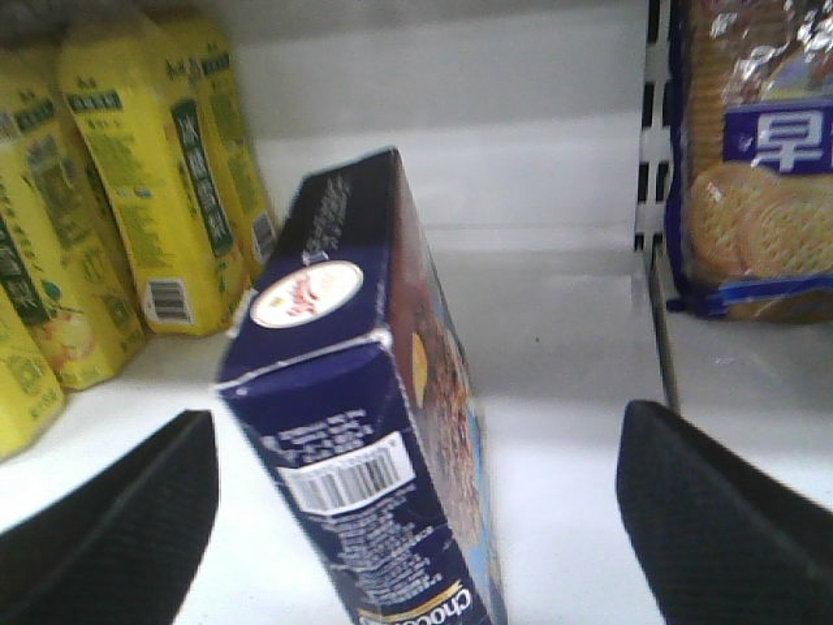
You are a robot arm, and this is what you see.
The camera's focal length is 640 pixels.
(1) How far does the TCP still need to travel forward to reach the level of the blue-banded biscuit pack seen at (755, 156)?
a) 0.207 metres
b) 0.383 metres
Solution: a) 0.207 metres
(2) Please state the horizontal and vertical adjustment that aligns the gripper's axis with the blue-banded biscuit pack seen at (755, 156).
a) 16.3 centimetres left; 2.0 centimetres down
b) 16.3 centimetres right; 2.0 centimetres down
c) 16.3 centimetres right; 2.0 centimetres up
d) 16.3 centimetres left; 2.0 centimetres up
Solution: c) 16.3 centimetres right; 2.0 centimetres up
